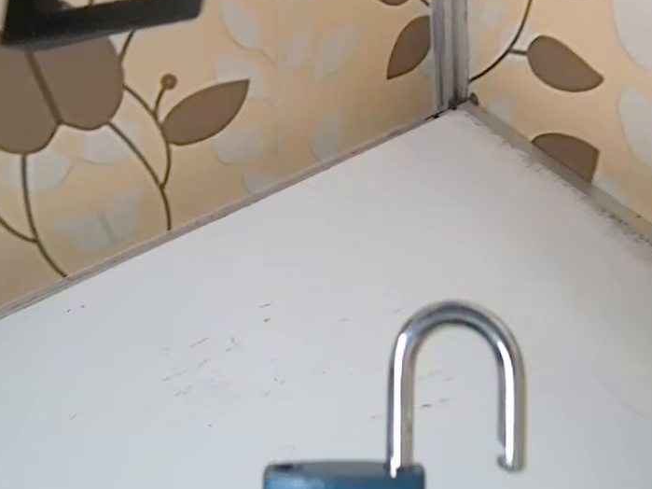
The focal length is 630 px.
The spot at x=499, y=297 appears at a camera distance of 57.5 centimetres.
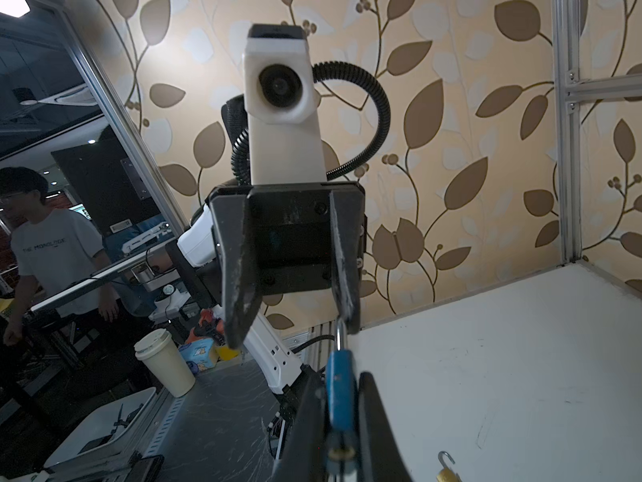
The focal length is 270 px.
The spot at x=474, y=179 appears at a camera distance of 69.7 centimetres.
